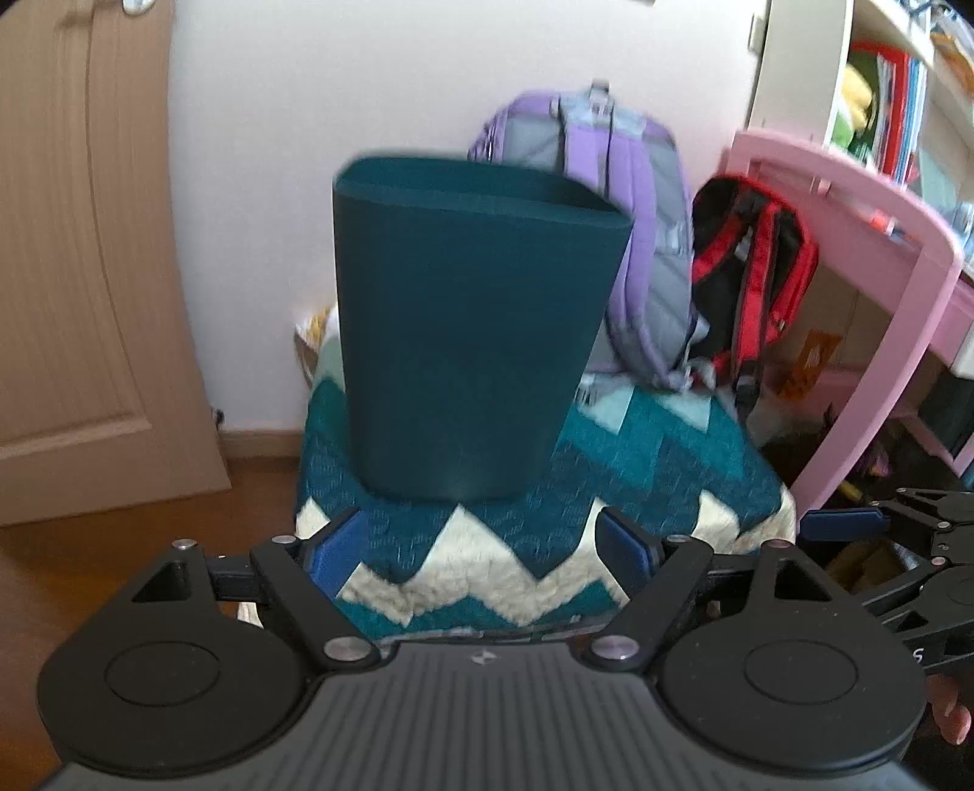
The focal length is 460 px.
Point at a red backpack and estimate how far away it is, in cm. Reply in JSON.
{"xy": [755, 262], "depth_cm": 56.3}
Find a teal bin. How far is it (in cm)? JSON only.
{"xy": [478, 273], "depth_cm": 27.1}
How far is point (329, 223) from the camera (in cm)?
64.4
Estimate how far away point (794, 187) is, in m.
0.533
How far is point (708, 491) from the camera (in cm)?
48.3
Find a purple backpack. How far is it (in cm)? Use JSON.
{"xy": [613, 149], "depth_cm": 53.3}
